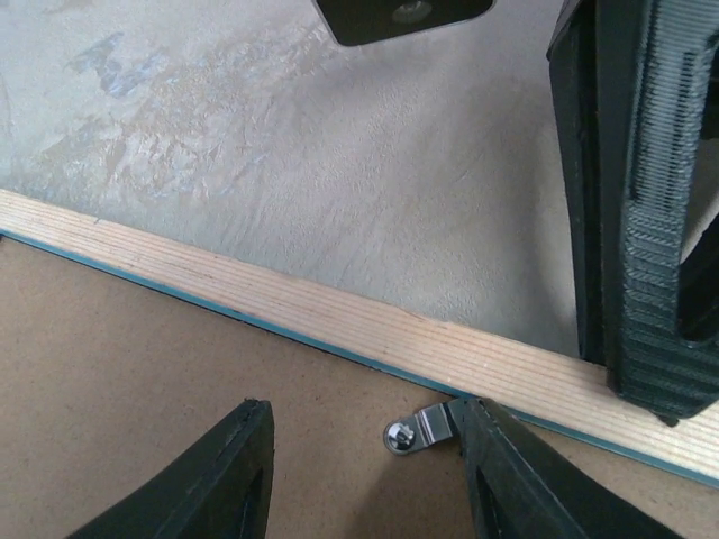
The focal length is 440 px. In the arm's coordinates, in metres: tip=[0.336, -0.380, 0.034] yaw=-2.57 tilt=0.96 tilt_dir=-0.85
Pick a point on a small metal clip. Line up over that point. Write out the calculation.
Small metal clip: pixel (418, 431)
Going straight down, the gripper lands at: (380, 435)
Offset right in the image ≈ 0.010 m
Offset up in the image ≈ 0.001 m
Image right, in the arm's axes = (cos(yaw), sin(yaw)) = (cos(-2.57), sin(-2.57)) = (-0.841, -0.541)
Image up, in the arm's axes = (-sin(yaw), cos(yaw)) = (0.541, -0.841)
Move = offset right * image right + offset up * image up = 0.010 * (-0.841, -0.541) + 0.001 * (0.541, -0.841) = (-0.008, -0.006) m
New position = tip + move = (0.336, -0.380) + (-0.008, -0.006) = (0.328, -0.386) m
Length of the move = sqrt((-0.008)^2 + (-0.006)^2) = 0.010 m
Lined up before moving (within 0.02 m)? 0.010 < 0.02, so yes
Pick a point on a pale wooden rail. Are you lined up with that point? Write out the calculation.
Pale wooden rail: pixel (337, 320)
Going straight down, the gripper lands at: (380, 435)
Offset right in the image ≈ -0.008 m
Offset up in the image ≈ 0.028 m
Image right, in the arm's axes = (cos(yaw), sin(yaw)) = (cos(-2.57), sin(-2.57)) = (-0.841, -0.541)
Image up, in the arm's axes = (-sin(yaw), cos(yaw)) = (0.541, -0.841)
Move = offset right * image right + offset up * image up = -0.008 * (-0.841, -0.541) + 0.028 * (0.541, -0.841) = (0.022, -0.019) m
New position = tip + move = (0.336, -0.380) + (0.022, -0.019) = (0.358, -0.399) m
Length of the move = sqrt(0.022^2 + (-0.019)^2) = 0.029 m
Lined up (within 0.02 m)? 0.029 >= 0.02, so no
